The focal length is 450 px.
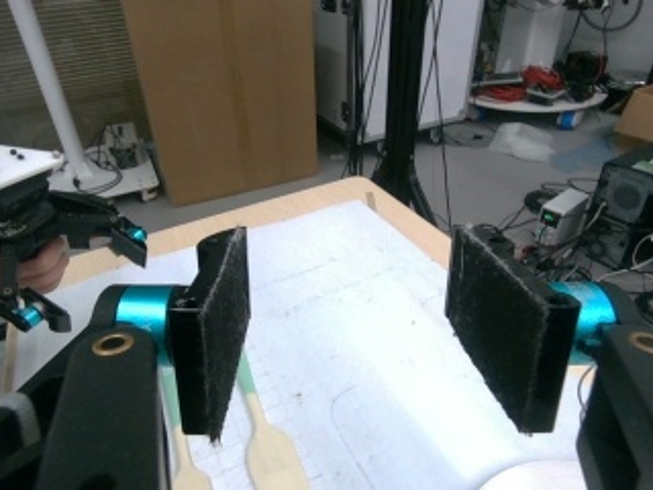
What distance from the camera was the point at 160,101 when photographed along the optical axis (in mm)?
1752

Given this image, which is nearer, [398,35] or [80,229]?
[80,229]

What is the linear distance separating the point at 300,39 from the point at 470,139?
1213 mm

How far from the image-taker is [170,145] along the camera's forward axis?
1857 millimetres

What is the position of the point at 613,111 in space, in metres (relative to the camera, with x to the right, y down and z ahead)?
(1.774, -0.831, 2.824)

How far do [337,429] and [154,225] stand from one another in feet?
5.434

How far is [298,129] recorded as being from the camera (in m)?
2.057

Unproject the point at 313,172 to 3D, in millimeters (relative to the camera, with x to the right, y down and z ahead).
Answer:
(-70, -360, 2208)

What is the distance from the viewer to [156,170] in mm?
2187

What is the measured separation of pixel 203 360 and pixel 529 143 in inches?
104.13

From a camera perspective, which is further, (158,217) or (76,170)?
(76,170)

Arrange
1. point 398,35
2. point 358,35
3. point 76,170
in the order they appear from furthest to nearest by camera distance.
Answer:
point 76,170, point 398,35, point 358,35

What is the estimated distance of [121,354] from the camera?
0.062 meters

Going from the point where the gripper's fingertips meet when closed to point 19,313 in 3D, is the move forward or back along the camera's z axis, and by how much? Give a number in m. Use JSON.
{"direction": "forward", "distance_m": 0.186}

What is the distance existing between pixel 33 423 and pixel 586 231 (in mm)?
1832

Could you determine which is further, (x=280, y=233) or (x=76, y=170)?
(x=76, y=170)

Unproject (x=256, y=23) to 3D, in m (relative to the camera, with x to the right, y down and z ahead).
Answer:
(-0.282, -0.881, 1.744)

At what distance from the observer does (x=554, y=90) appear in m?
2.642

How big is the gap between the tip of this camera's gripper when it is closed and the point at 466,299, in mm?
31

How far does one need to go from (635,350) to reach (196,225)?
27.05 inches

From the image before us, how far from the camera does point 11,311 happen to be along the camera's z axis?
299 millimetres

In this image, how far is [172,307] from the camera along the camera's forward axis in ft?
0.237

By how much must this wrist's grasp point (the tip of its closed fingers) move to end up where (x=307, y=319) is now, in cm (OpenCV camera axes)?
(-2.6, 7.9, 39.9)

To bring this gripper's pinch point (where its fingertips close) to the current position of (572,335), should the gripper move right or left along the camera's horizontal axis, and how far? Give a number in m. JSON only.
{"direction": "right", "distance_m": 0.036}

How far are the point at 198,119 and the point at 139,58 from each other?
1.049 feet

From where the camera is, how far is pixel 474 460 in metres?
0.372

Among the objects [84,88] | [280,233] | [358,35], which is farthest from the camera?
[84,88]
